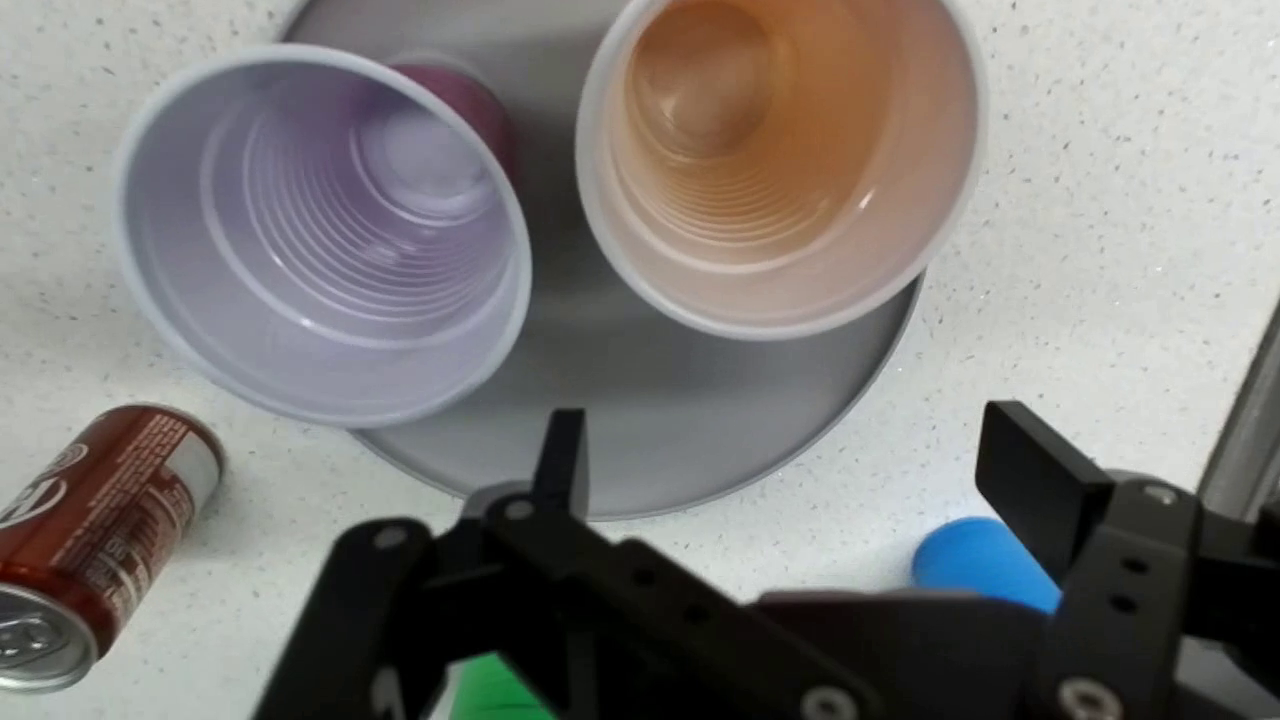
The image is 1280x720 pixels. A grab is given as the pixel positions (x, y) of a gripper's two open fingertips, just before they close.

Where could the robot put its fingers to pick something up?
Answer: [[373, 109], [452, 29]]

